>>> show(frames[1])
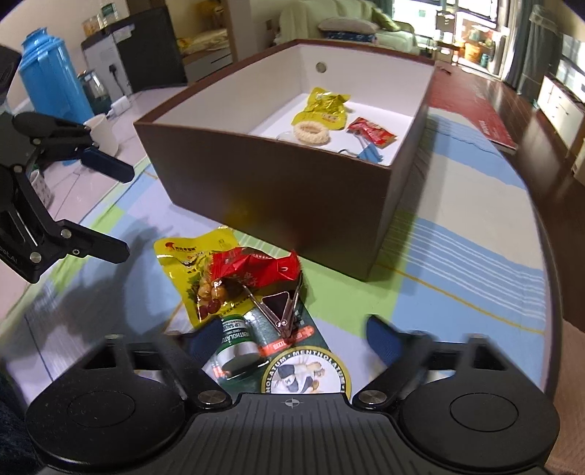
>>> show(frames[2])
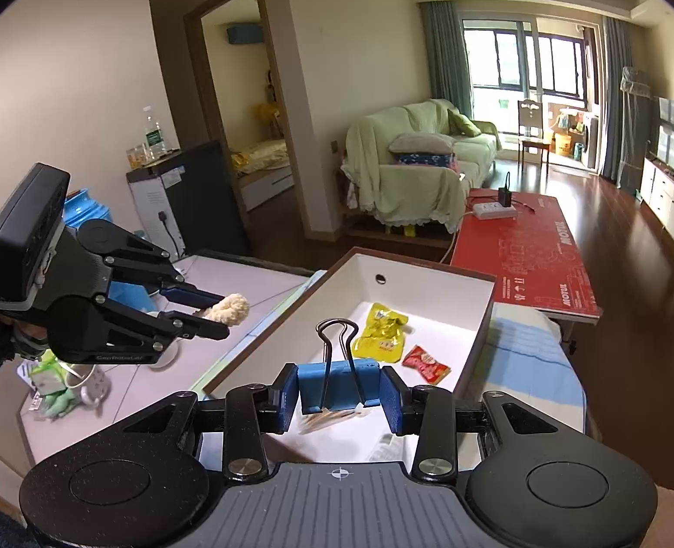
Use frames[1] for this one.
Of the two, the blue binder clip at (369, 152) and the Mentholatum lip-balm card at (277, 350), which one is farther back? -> The blue binder clip
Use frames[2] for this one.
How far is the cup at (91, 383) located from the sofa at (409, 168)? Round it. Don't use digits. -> Two hundred centimetres
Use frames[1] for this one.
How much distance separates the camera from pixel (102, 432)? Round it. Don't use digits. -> Four centimetres
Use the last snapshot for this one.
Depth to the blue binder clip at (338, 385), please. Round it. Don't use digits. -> Twelve centimetres
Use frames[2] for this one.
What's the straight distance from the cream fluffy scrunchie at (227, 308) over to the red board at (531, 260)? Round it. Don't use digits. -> Eighty-four centimetres
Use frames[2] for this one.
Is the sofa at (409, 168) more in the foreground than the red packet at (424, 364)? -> No
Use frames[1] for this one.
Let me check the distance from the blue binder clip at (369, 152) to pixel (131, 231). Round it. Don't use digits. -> Thirty-one centimetres
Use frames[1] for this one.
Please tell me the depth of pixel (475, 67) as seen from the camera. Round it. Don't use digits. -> Two hundred eighty-one centimetres
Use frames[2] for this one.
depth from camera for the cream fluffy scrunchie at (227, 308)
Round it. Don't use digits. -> Twenty-three centimetres
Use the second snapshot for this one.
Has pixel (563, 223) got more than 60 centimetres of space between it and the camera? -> Yes
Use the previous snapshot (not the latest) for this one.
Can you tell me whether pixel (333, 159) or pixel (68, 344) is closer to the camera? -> Pixel (333, 159)
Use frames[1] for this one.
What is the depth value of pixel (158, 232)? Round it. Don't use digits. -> Twenty-nine centimetres
